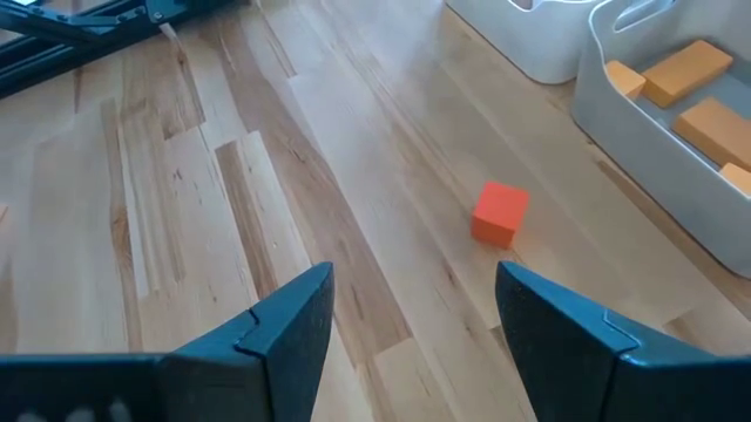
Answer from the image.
### If the orange block near (505, 199) gets towed away from the middle of the image, which side goes last, right or left? Return JSON.
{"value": "left"}

### From the camera's view, which way should the gripper move to reach the orange bar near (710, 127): left or right? Return JSON.
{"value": "right"}

### Seen from the wrist camera, if the arm fetches the orange bar and brings it back to the gripper's starting point, is the trip back a move to the left? Return JSON.
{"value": "yes"}

### Which way should the camera pan to bring the orange block near (505, 199) to the centre of the view, right or left? Return JSON.
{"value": "right"}

### If the picture were mirrored top-to-bottom, would the orange block near (505, 199) then sit nearer the top edge than the orange bar? Return JSON.
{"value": "yes"}

